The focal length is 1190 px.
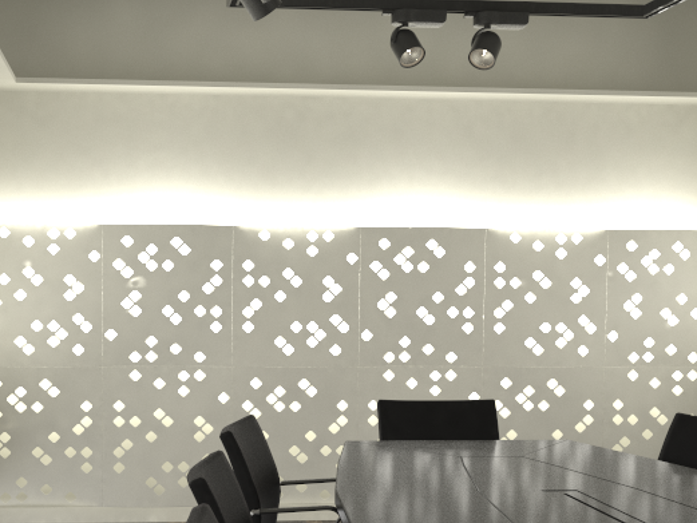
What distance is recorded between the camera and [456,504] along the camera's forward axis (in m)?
2.72

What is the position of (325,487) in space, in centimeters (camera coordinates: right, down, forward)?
(-10, 106, 554)

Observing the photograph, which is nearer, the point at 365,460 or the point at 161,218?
the point at 365,460

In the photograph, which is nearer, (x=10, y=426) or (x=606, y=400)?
(x=10, y=426)

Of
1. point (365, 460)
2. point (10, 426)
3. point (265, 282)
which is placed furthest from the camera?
point (265, 282)

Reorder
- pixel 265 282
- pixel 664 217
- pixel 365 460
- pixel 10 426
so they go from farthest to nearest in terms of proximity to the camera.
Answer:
pixel 664 217
pixel 265 282
pixel 10 426
pixel 365 460

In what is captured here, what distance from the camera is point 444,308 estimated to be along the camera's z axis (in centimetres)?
565

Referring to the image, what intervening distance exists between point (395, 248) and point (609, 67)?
1390 mm

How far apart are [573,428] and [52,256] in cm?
259

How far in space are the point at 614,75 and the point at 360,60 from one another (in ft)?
4.07

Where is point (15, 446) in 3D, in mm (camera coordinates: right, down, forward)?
(-1520, 840, 5268)

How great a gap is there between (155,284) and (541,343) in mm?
1839

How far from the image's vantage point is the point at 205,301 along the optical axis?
5.44 m

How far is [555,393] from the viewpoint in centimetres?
573

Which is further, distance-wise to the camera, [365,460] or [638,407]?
[638,407]

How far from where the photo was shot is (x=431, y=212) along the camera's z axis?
579cm

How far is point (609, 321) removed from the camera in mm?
5797

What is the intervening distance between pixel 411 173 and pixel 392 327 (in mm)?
750

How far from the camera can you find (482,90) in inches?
220

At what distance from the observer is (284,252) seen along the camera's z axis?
5.52 meters

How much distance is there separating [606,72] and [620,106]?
17 cm

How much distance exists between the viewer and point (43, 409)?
208 inches

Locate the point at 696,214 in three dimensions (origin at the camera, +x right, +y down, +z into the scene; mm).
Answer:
(1687, -219, 6031)
